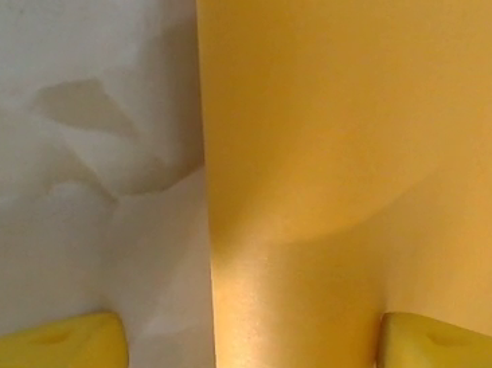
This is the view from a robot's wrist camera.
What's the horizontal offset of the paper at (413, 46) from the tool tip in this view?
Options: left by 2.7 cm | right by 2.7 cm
right by 2.7 cm

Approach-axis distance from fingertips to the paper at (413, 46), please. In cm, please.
1.7 cm

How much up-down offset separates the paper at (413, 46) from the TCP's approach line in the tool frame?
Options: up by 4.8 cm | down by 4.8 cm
up by 4.8 cm

